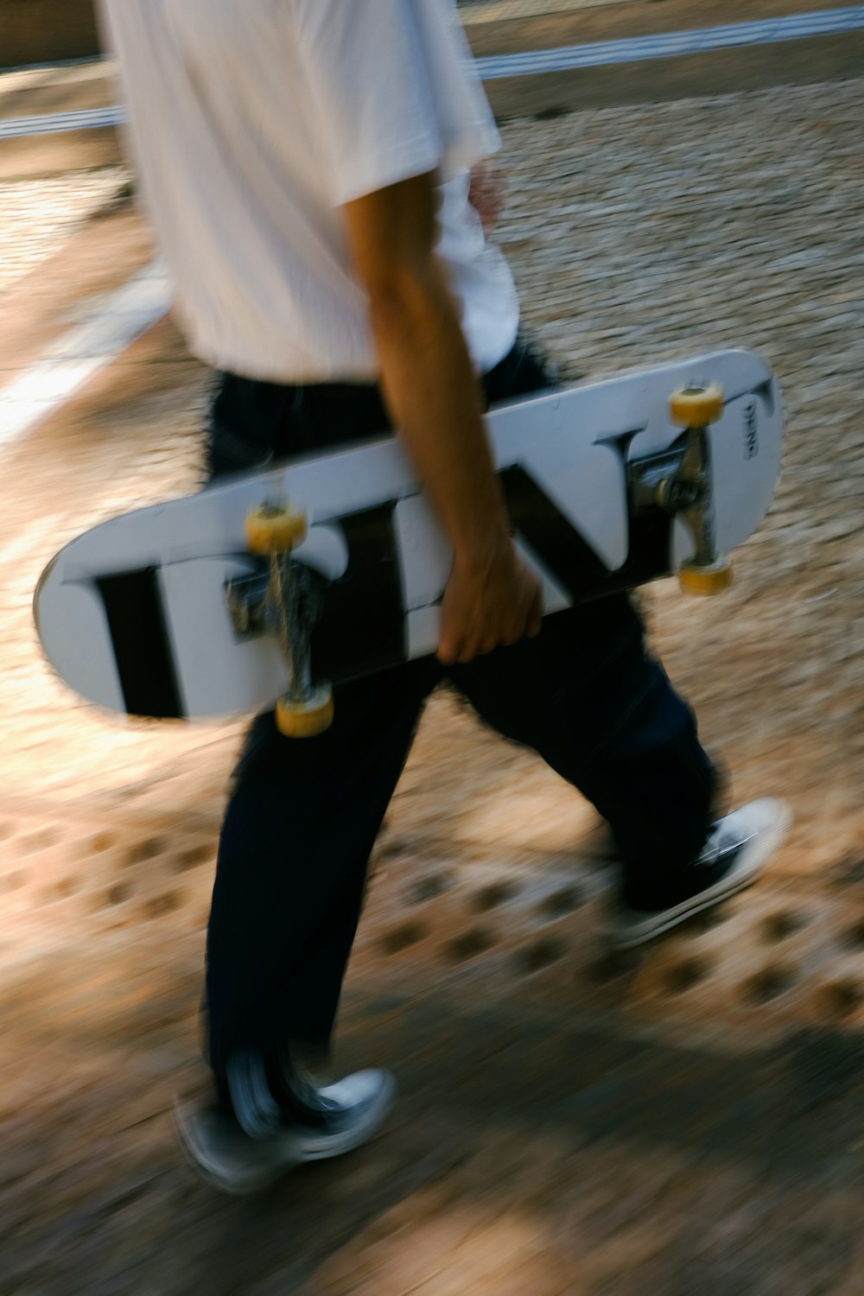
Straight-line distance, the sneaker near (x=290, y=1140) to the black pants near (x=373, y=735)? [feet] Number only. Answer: 1.6
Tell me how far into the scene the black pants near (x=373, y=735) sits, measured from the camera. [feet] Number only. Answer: 7.4
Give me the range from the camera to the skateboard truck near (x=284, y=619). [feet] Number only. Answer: 7.0
